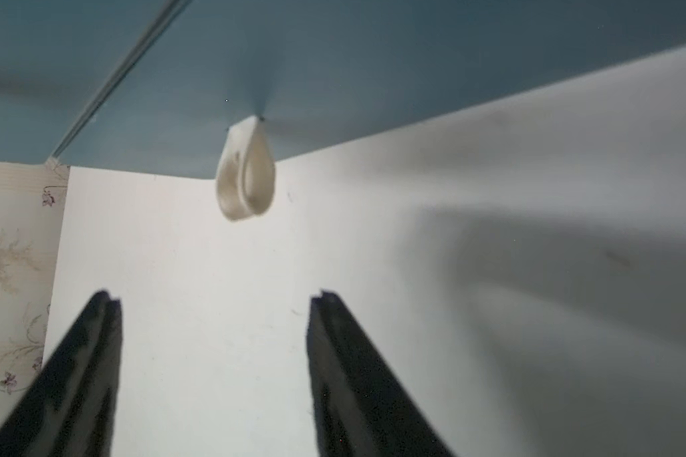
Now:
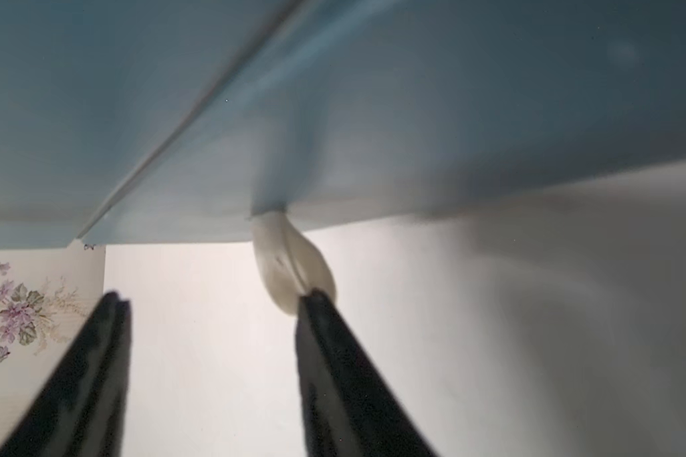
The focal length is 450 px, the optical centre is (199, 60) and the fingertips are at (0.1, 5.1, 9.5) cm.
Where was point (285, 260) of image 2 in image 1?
[241, 158]
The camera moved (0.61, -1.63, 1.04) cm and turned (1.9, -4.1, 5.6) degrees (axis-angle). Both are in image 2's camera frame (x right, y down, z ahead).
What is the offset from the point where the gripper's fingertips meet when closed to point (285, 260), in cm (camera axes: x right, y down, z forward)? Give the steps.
Same point in image 1: (241, 158)
Lens distortion: small
Without the rotation = (241, 158) rotated by (-1.9, 4.1, -5.6) degrees = (284, 169)
Parallax in y = 169 - 260 = -91 px
Pixels from centre = 169 - 60 = 109 px
Depth = (focal length · move down - pixels from centre · move ahead) / parallax = (450 · (-1.63) - 109 · 1.04) / (-91) = (-733.5 - 113.36) / (-91) = -846.86 / (-91) = 9.3 cm
Right of the camera ≈ 1.8 cm
Down from the camera ≈ 3.9 cm
Offset = (right, down, depth) - fingertips = (1.8, 3.9, 9.3) - (0.1, 5.1, 9.5) = (1.7, -1.2, -0.2) cm
Between the fingers? maybe
